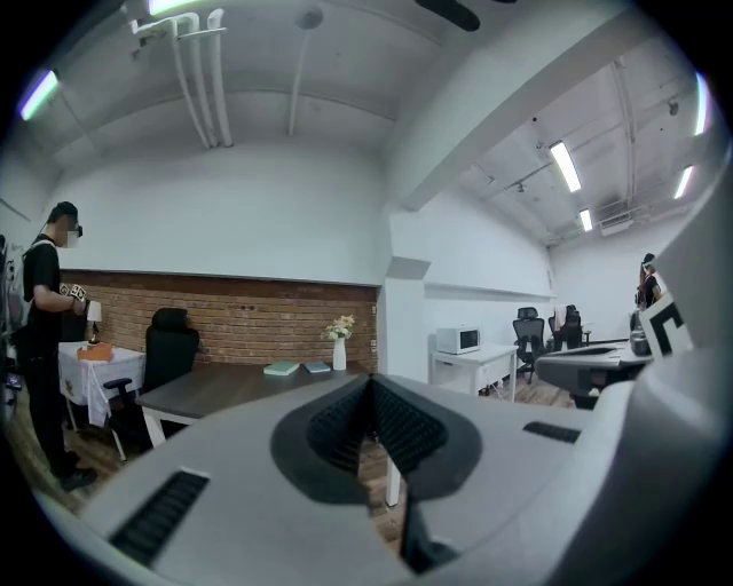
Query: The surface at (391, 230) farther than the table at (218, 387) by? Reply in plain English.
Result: Just about 0.71 metres.
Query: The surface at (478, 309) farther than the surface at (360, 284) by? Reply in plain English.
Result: Just about 0.63 metres.
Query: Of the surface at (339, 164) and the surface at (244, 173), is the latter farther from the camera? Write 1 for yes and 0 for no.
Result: 0
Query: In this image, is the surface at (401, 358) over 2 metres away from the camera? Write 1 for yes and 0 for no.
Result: 0
